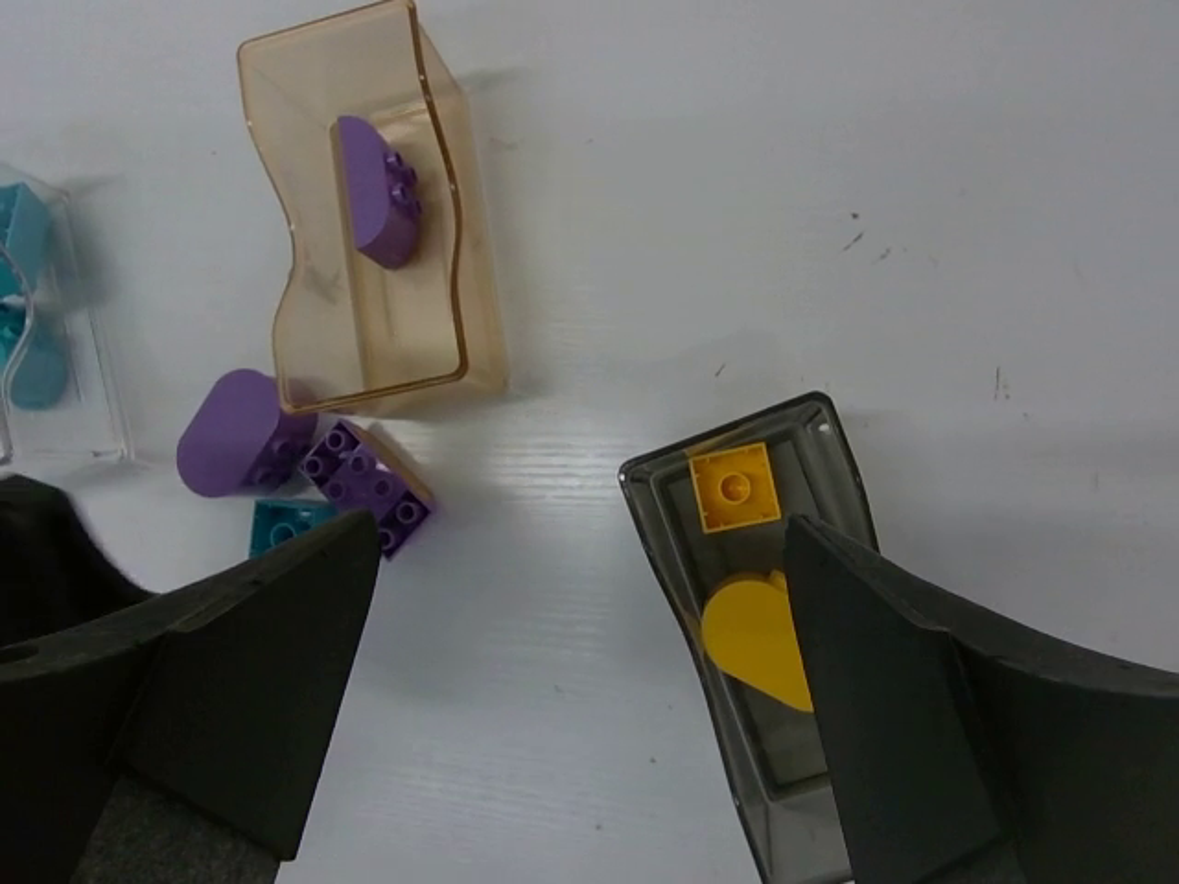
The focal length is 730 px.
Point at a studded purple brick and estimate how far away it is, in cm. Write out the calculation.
Position in the image: (244, 442)
Endpoints: (197, 411), (292, 474)
Apparent span = sqrt((292 - 197)**2 + (474 - 411)**2) = 114 px
Physical span ~ 5.0 cm
Depth = focal length * physical span / apparent span = 730 * 5.0 / 114 = 32.0 cm
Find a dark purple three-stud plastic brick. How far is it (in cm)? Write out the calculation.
Position in the image: (378, 175)
Endpoints: (373, 127), (392, 267)
Apparent span = sqrt((392 - 373)**2 + (267 - 127)**2) = 141 px
Physical span ~ 6.2 cm
Depth = focal length * physical span / apparent span = 730 * 6.2 / 141 = 32.1 cm
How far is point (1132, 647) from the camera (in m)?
0.288
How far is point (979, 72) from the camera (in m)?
0.313
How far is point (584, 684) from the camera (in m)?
0.324
